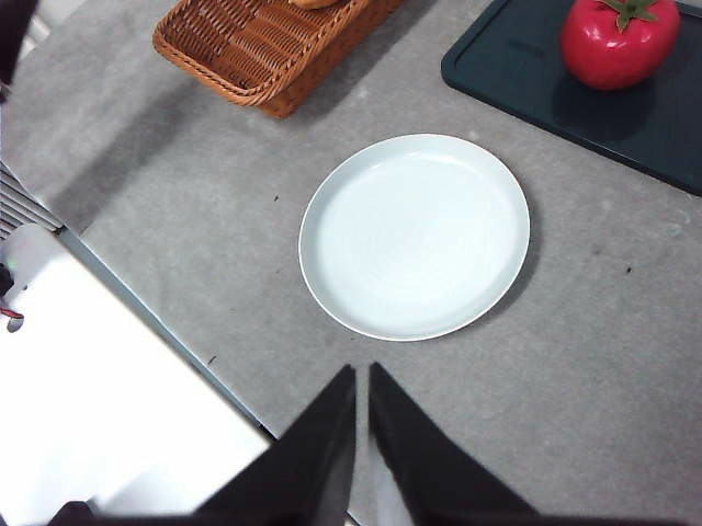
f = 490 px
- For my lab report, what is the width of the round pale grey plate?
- about 18.6 cm
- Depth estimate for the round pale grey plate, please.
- about 40.8 cm
